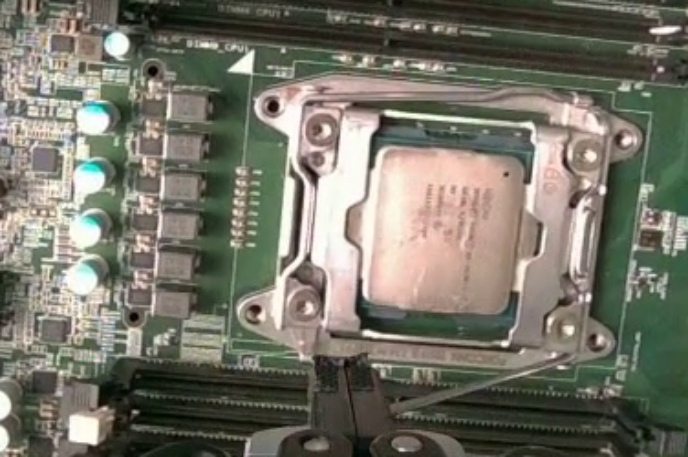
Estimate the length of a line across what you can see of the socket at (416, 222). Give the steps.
True span ~ 8.5 cm
Edges: (281, 213), (599, 235)
Span in the image = sqrt((599 - 281)**2 + (235 - 213)**2) = 319 px
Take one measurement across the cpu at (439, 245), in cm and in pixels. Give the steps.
True span ~ 4.4 cm
Edges: (431, 313), (452, 148)
Span in the image = sqrt((452 - 431)**2 + (313 - 148)**2) = 166 px
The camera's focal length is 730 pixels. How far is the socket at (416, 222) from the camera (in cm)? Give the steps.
Depth = focal length * true span / span in the image = 730 * 8.5 / 319 = 19.5 cm
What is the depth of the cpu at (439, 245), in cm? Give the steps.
Depth = focal length * true span / span in the image = 730 * 4.4 / 166 = 19.3 cm
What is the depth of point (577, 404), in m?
0.199
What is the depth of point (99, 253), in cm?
19.6
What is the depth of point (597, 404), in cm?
19.9
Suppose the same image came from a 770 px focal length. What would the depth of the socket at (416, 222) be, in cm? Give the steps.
Depth = focal length * true span / span in the image = 770 * 8.5 / 319 = 20.5 cm
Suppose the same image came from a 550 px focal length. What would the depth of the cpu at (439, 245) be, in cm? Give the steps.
Depth = focal length * true span / span in the image = 550 * 4.4 / 166 = 14.6 cm
